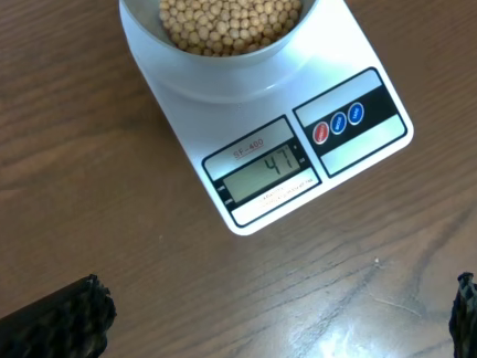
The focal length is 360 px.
Compute the depth of the scale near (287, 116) in camera coordinates. I need it in inches.
=> Approximately 9.9 in.
How far is the fingertip position from the display (inches)?
=> Approximately 6.4 in.
Exercise: find the lateral displacement from the fingertips to the scale. I need it in inches.
=> 0.1 in right.
